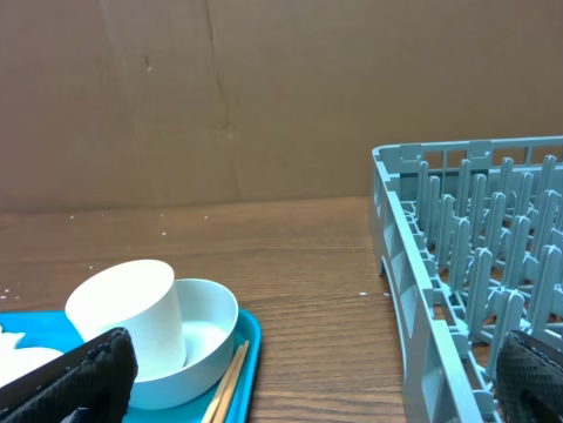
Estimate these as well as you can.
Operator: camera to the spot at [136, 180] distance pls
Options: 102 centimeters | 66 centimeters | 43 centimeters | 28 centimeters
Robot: 66 centimeters
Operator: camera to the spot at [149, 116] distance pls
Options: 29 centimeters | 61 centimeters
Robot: 61 centimeters
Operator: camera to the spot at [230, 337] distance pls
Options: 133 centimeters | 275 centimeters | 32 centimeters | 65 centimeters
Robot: 32 centimeters
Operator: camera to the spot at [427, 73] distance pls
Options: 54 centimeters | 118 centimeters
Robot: 54 centimeters
